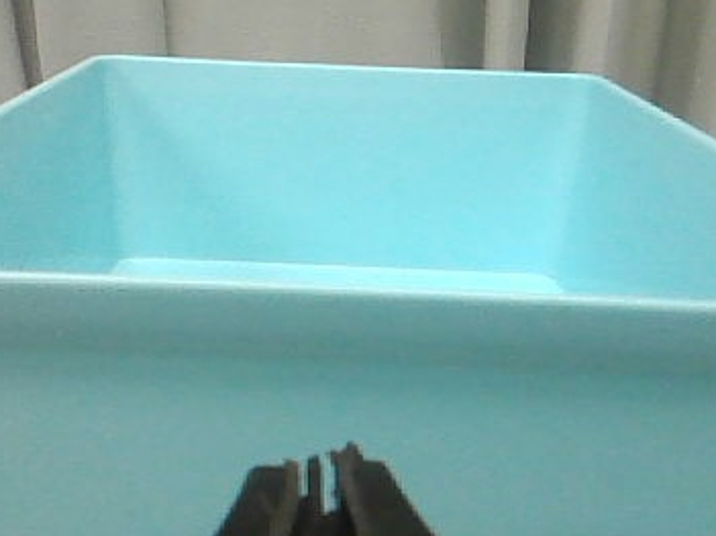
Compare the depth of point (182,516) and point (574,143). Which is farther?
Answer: point (574,143)
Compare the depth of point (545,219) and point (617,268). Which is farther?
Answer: point (545,219)
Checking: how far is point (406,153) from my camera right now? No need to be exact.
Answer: approx. 48 centimetres
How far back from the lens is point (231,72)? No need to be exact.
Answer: approx. 47 centimetres
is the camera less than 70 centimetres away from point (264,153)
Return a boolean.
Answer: true
